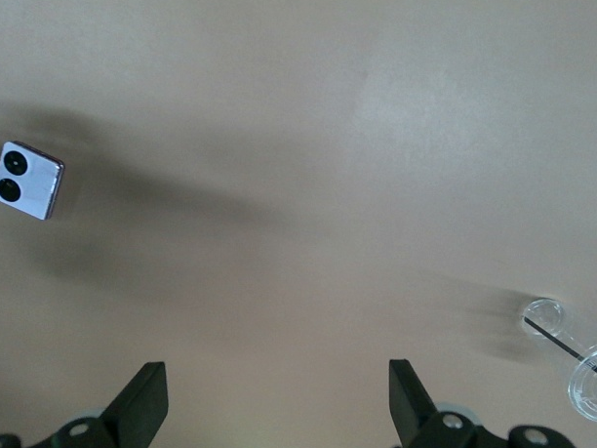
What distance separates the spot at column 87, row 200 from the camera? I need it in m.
0.519 m
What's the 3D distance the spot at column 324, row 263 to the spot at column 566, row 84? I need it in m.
0.366 m
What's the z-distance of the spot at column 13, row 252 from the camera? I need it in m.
0.547 m
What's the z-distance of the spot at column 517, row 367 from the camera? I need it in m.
0.542 m
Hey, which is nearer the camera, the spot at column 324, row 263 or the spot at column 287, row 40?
the spot at column 287, row 40
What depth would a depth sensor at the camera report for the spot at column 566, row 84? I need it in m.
0.442 m
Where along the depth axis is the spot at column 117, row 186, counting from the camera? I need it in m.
0.511 m
